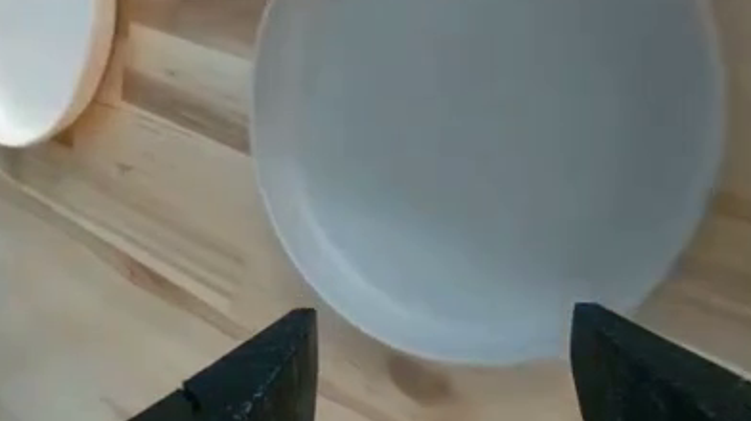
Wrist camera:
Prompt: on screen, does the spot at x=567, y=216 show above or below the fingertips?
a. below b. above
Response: b. above

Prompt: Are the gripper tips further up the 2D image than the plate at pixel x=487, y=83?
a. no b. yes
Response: a. no

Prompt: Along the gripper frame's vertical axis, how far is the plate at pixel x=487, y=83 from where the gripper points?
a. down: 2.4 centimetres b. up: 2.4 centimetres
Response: b. up: 2.4 centimetres

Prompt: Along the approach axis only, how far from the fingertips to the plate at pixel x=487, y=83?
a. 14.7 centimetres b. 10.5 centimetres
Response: a. 14.7 centimetres

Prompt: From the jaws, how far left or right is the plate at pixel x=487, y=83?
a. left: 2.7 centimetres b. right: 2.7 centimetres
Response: b. right: 2.7 centimetres

